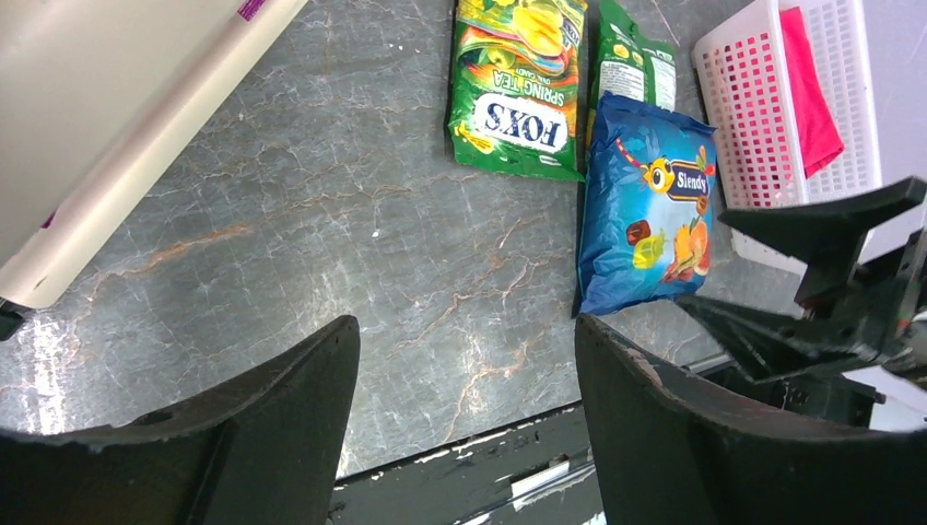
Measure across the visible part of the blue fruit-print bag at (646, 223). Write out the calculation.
True size ≈ 18.8 cm
Edge pixels: (637, 304), (661, 108)
Size in the image = √((661 - 637)² + (304 - 108)²) = 197 px
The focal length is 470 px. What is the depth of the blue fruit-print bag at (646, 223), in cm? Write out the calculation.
Depth = focal length × true size / size in the image = 470 × 18.8 / 197 = 44.9 cm
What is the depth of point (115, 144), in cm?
21.6
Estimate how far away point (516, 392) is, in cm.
39.8
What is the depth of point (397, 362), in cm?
33.3
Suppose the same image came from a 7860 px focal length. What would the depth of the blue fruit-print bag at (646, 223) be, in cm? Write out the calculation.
Depth = focal length × true size / size in the image = 7860 × 18.8 / 197 = 750.1 cm
